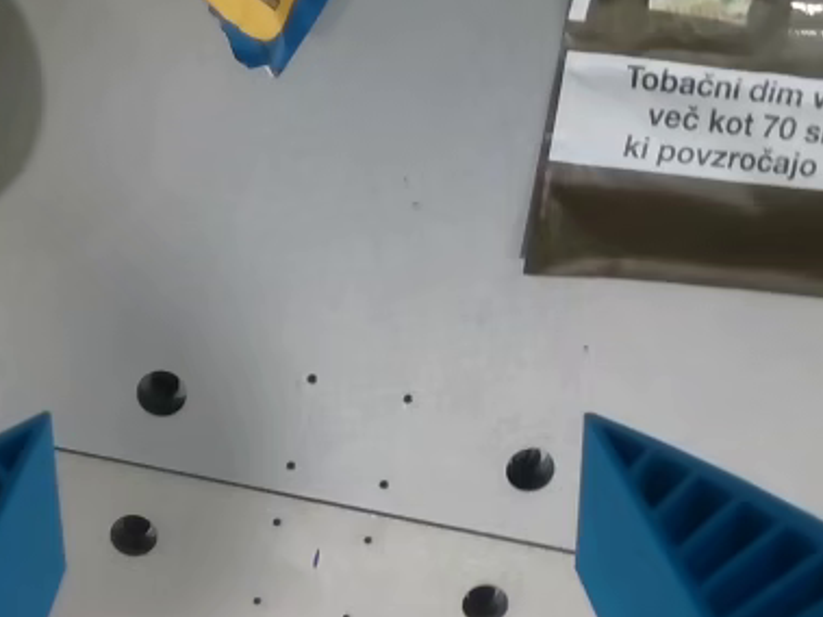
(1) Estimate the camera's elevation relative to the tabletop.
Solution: 0.441 meters
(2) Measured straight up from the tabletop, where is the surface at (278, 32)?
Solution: 0.029 meters
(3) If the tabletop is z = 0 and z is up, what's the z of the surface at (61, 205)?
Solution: 0.000 meters
